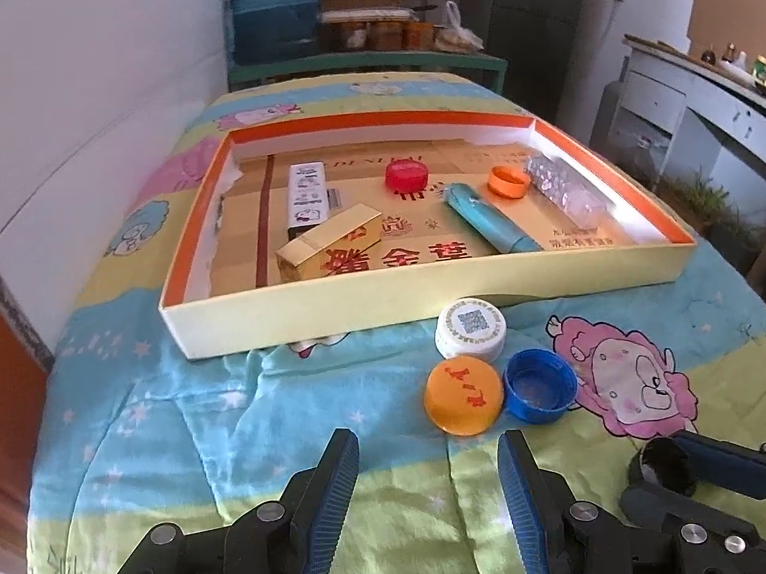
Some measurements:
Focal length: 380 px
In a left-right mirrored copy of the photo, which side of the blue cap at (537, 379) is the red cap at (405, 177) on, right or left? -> right
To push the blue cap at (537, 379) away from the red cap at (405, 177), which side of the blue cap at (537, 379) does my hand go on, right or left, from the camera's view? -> left
